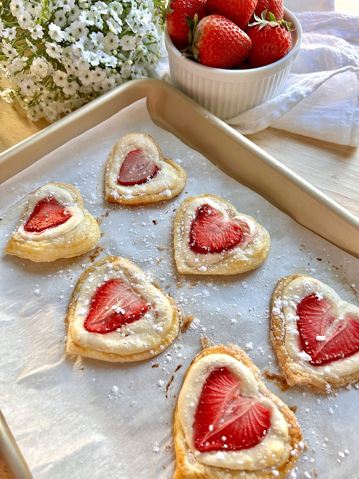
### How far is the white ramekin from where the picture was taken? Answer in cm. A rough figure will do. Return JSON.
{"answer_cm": 40}

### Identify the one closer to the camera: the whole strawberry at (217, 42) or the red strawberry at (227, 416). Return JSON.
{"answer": "red strawberry"}

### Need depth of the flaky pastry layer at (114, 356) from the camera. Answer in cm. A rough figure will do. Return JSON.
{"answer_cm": 33}

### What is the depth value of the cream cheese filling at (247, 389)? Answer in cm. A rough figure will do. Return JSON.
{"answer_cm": 32}

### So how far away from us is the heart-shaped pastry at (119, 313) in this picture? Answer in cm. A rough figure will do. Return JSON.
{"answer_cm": 34}

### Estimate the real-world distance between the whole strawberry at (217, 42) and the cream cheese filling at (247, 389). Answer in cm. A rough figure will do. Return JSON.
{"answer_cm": 22}

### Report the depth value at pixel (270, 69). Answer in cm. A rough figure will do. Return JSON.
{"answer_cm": 40}

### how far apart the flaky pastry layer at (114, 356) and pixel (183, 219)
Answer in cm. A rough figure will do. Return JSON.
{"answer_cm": 10}

